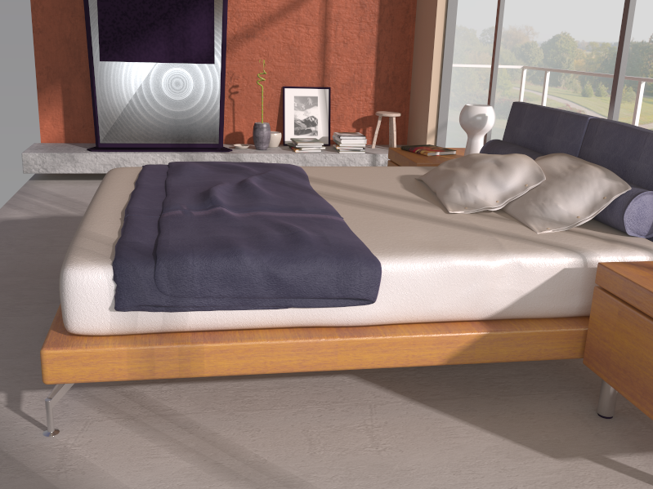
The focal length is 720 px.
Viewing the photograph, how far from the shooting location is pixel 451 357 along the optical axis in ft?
8.46

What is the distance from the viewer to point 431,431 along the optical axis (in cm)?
250

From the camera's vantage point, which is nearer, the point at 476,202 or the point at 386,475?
the point at 386,475

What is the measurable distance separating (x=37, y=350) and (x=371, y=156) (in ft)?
13.7

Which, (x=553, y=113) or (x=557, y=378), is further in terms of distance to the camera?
(x=553, y=113)

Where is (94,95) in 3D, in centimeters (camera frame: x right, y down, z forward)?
(-198, -127, 613)

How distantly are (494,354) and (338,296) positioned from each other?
63 cm

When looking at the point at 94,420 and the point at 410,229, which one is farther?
the point at 410,229

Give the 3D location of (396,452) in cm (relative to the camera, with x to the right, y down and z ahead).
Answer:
(23, 68, 236)

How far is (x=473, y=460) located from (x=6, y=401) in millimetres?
1643

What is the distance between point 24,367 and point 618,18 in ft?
71.1

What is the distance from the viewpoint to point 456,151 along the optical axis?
4.96 meters

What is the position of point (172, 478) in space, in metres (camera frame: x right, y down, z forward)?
(-0.46, 0.71, 2.16)

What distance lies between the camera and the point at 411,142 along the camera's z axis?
7.13m

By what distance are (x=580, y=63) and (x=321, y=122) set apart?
17.1 m

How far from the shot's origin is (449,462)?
2317 mm

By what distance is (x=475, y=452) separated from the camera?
2378mm

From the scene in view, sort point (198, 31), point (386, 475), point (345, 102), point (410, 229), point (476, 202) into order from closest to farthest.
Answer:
1. point (386, 475)
2. point (410, 229)
3. point (476, 202)
4. point (198, 31)
5. point (345, 102)

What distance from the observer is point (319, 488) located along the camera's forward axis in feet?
7.05

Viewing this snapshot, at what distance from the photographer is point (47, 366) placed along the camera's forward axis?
2.30 meters

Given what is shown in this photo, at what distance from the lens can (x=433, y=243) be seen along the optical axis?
269cm

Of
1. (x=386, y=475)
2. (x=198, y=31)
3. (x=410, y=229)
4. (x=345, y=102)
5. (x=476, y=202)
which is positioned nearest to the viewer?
(x=386, y=475)

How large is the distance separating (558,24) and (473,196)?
809 inches
